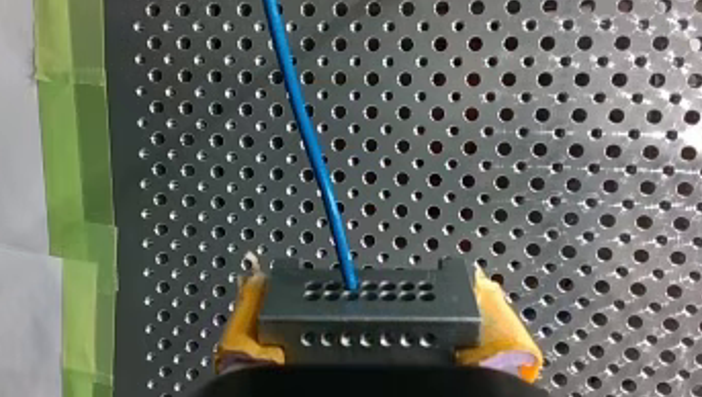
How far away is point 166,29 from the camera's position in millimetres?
396

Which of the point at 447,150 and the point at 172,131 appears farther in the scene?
the point at 172,131

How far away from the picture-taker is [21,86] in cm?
41.9

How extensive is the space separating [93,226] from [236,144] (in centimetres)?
11.9

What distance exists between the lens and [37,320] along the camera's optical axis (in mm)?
445

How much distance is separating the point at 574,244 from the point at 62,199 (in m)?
0.336

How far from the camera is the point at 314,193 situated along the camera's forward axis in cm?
39.0

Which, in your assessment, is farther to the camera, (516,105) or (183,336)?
(183,336)

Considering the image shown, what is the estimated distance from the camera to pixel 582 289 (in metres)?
0.367

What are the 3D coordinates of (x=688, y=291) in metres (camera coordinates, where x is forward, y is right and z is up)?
(0.356, 0.196, -0.054)

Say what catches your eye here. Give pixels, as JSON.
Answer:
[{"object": "rigid connector", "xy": [371, 303]}]

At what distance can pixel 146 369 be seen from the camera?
1.415 feet

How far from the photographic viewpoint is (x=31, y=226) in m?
0.433

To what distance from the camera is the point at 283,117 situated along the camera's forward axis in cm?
38.7

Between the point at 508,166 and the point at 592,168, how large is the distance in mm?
48

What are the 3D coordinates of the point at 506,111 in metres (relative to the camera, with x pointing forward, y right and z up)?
(0.364, 0.092, 0.051)

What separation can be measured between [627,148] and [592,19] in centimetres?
7.5

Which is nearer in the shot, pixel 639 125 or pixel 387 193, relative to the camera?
pixel 639 125
